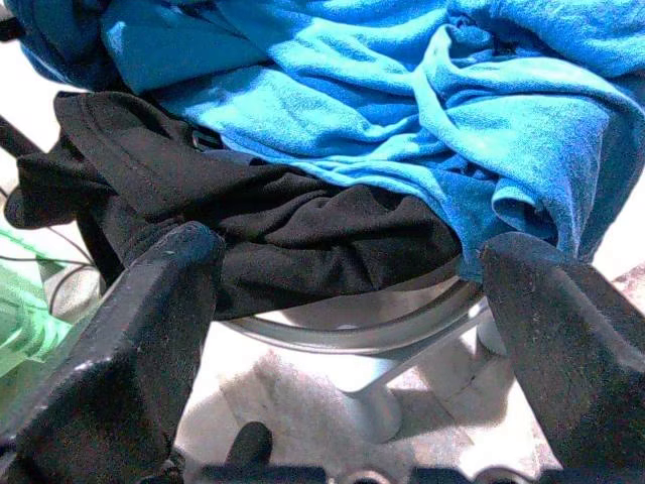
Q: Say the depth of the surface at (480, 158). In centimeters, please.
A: roughly 13.7 centimeters
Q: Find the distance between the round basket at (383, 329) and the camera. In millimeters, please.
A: roughly 249 millimeters
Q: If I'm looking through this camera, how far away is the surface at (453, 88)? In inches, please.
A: roughly 6.3 inches
